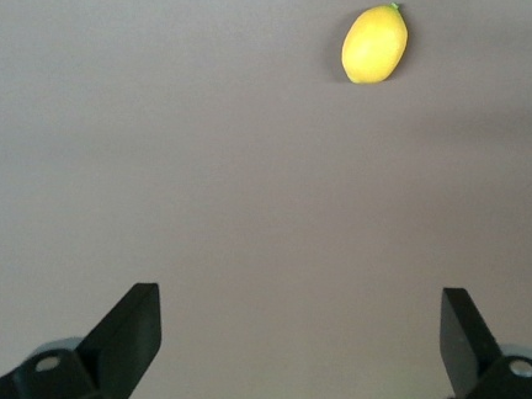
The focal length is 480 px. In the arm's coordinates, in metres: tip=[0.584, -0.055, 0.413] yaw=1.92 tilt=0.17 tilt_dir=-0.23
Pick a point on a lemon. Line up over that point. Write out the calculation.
Lemon: pixel (374, 43)
Going straight down, the gripper lands at: (355, 104)
Gap right in the picture ≈ 0.024 m
Gap up in the picture ≈ 0.073 m
Picture right, in the arm's axes = (cos(yaw), sin(yaw)) = (cos(1.92), sin(1.92)) = (-0.342, 0.940)
Picture up, in the arm's axes = (-sin(yaw), cos(yaw)) = (-0.940, -0.342)
Move = gap right · picture right + gap up · picture up = 0.024 · (-0.342, 0.940) + 0.073 · (-0.940, -0.342) = (-0.077, -0.002) m
Goal = tip + move = (0.584, -0.055) + (-0.077, -0.002) = (0.507, -0.057) m
Distance to move = √((-0.077)² + (-0.002)²) = 0.077 m
Lined up before the move (within 0.02 m)? 0.077 ≥ 0.02, so no
